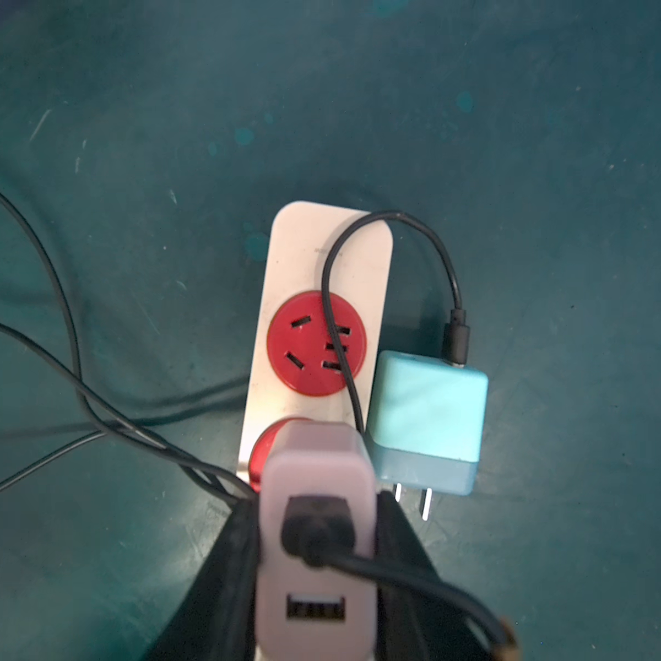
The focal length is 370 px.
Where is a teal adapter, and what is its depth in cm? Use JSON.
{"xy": [429, 395], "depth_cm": 14.5}
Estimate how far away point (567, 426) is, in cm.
16.8
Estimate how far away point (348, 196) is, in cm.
16.6
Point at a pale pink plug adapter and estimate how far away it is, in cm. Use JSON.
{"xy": [315, 607], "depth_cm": 6.6}
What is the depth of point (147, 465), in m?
0.171
